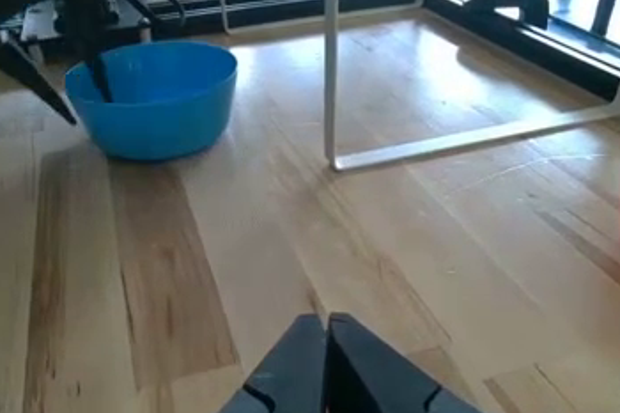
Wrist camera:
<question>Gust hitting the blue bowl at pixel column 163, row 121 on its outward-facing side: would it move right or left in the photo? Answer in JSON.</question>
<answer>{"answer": "right"}</answer>
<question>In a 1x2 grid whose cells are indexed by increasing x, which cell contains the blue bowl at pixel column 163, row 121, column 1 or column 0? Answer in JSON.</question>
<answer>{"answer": "column 0"}</answer>
